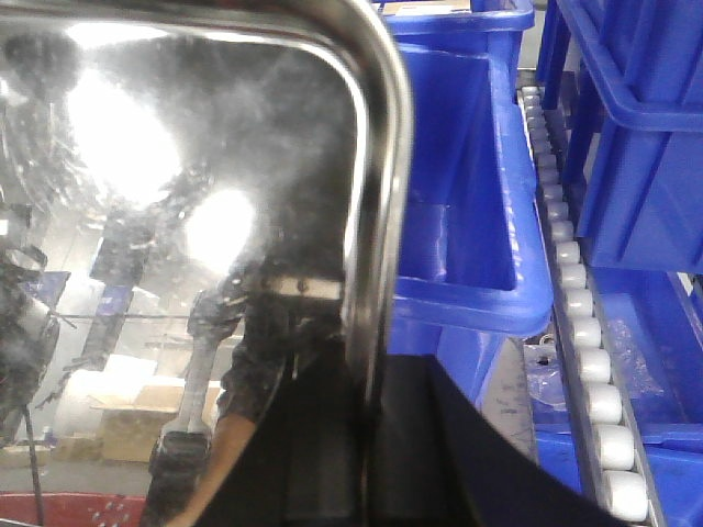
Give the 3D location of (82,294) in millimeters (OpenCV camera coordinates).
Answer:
(-76, 14, 156)

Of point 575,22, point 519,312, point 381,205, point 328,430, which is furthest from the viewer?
point 575,22

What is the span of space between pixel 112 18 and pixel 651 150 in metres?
0.42

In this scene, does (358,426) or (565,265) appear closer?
(358,426)

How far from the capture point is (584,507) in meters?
0.07

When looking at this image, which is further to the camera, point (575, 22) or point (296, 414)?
point (575, 22)

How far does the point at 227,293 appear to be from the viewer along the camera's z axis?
132 mm

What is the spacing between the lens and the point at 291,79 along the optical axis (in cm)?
13.4

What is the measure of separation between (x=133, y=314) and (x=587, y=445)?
37.6 cm

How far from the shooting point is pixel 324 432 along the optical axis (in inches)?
3.54

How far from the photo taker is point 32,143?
15.7 cm

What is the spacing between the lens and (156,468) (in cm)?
14.6

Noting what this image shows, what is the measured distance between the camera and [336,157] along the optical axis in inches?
5.28

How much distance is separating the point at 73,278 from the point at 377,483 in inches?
4.60

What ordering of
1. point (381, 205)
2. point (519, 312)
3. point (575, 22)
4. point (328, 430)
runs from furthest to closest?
1. point (575, 22)
2. point (519, 312)
3. point (381, 205)
4. point (328, 430)

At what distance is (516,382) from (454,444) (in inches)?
16.18

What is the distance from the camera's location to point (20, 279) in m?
0.16

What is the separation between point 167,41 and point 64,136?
4.2 centimetres

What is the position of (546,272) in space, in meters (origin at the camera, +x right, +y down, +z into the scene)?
(0.105, 0.014, 0.294)

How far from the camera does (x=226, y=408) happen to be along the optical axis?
0.14m

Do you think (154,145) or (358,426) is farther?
(154,145)

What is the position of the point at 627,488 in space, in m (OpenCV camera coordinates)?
(0.181, 0.158, 0.360)

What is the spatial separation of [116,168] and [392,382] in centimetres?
9.9
